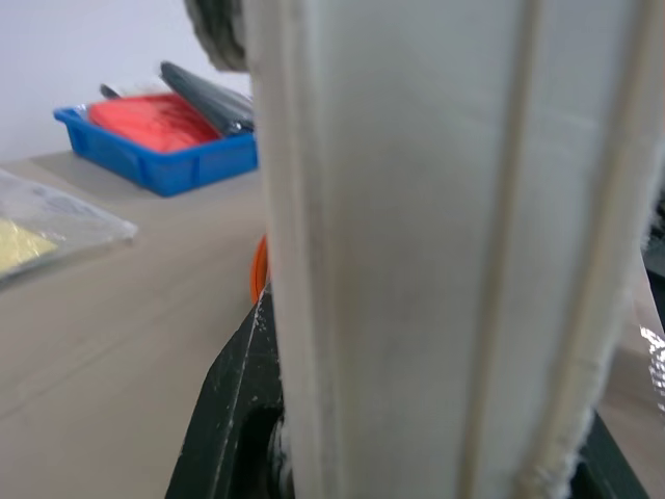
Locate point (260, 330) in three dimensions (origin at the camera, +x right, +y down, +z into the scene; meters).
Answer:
(-0.013, 0.014, 0.074)

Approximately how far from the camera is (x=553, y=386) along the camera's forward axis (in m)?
0.06

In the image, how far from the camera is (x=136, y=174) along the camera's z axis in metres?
0.53

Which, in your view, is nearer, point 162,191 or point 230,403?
point 230,403

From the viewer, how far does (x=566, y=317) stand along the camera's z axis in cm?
6.0

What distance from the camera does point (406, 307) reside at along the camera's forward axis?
0.06 m

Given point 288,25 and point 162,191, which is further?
point 162,191

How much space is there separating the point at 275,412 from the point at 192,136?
57.0 cm

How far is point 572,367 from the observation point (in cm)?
6.2

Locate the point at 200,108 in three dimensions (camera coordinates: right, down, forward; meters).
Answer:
(-0.185, -0.199, 0.569)

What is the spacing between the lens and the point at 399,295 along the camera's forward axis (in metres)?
0.06

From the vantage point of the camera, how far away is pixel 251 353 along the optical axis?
6.9 centimetres

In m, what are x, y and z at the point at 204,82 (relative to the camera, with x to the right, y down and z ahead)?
(-0.188, -0.247, 0.595)

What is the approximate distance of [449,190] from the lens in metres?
0.05

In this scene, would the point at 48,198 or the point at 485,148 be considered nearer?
the point at 485,148

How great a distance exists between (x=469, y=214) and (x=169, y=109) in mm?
630

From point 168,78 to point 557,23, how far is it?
628mm

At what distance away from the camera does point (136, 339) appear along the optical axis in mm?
331

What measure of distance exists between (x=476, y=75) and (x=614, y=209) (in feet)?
0.09

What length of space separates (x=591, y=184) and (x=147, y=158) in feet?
1.73
